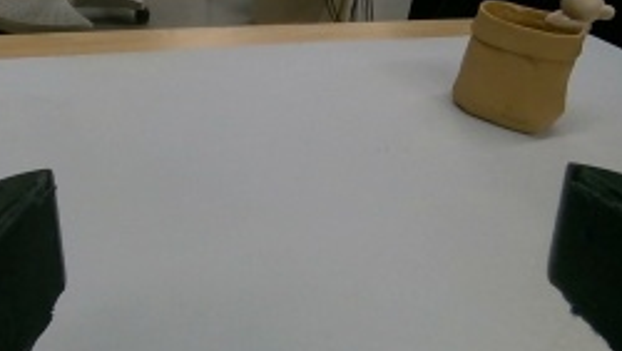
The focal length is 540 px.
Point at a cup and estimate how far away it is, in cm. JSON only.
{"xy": [518, 68], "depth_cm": 38.3}
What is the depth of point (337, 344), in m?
0.223
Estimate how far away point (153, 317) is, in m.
0.223
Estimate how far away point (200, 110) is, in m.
0.374
